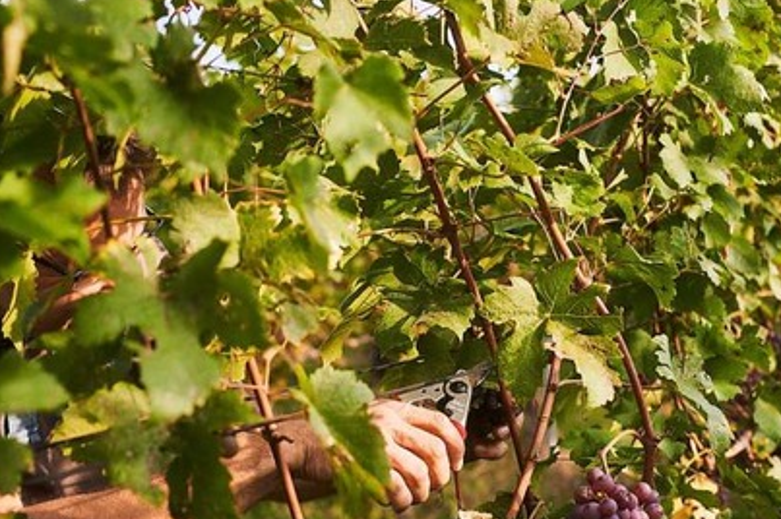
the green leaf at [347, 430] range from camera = 3.8ft
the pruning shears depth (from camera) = 5.1ft
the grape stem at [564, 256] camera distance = 5.1ft
